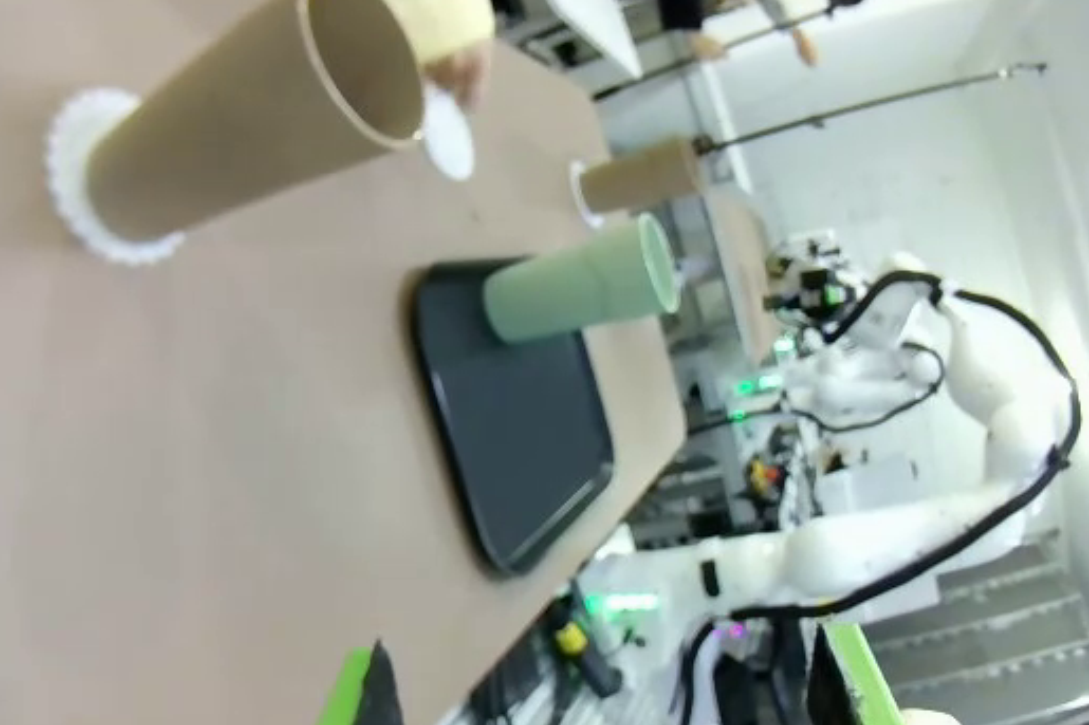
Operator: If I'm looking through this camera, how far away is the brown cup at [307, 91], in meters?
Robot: It's about 0.263m away.
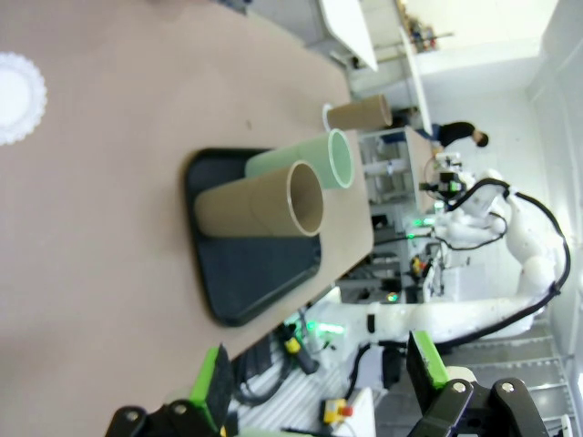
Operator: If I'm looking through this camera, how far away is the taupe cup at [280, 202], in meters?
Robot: It's about 0.348m away.
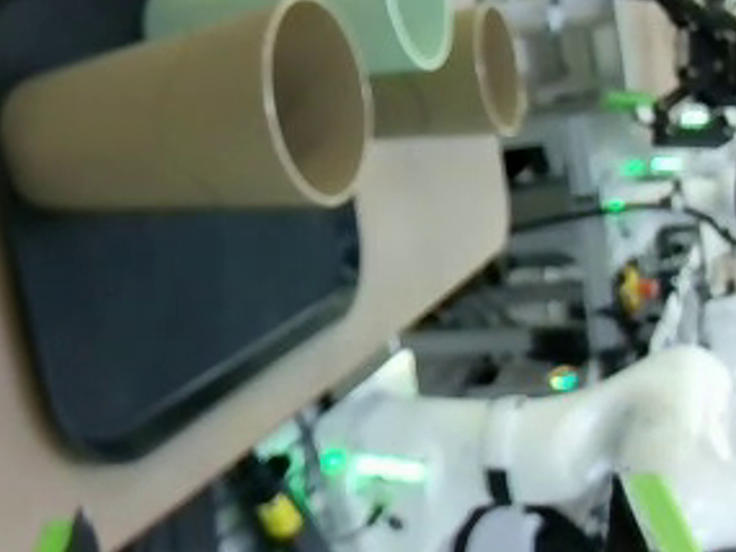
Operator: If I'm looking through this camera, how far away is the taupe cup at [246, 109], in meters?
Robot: It's about 0.348m away.
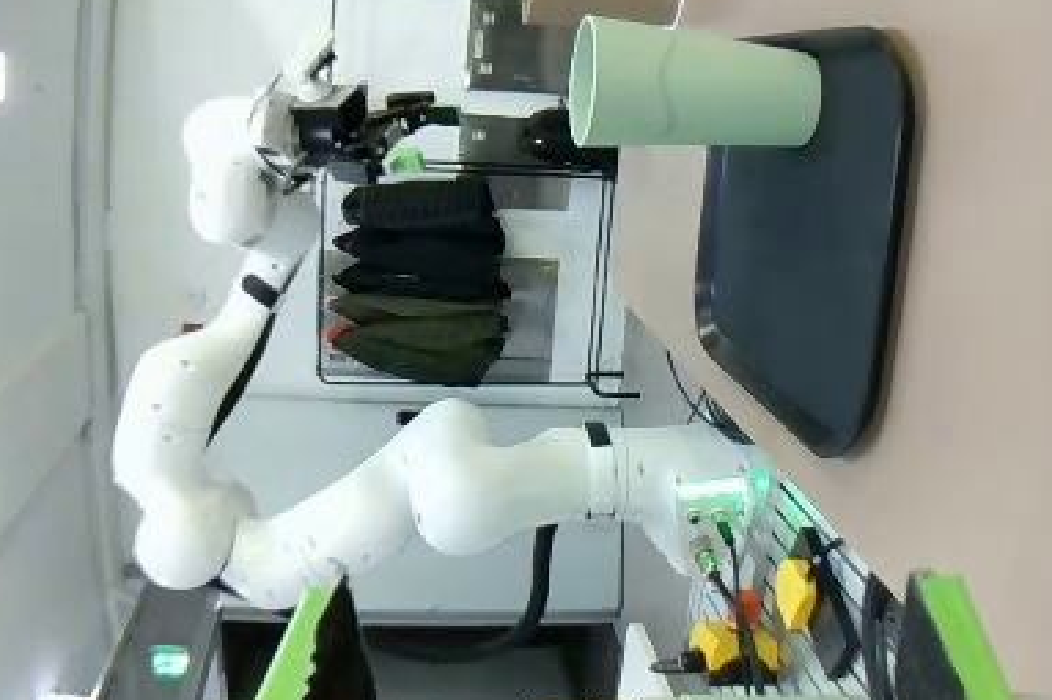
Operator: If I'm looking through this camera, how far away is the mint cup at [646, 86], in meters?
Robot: It's about 0.604m away.
